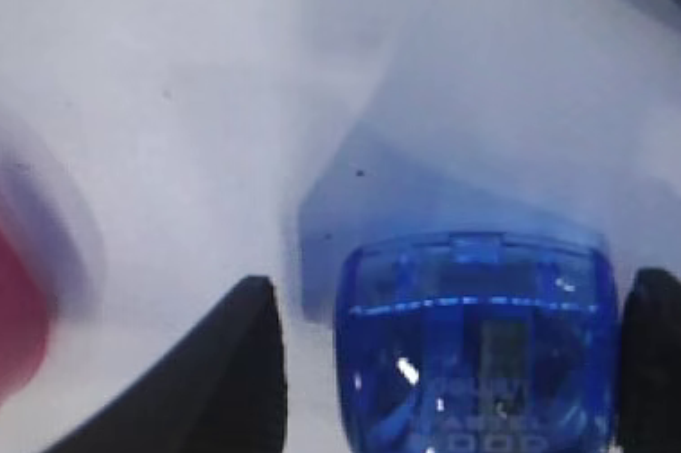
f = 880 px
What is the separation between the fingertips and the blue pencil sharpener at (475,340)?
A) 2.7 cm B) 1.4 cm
B)
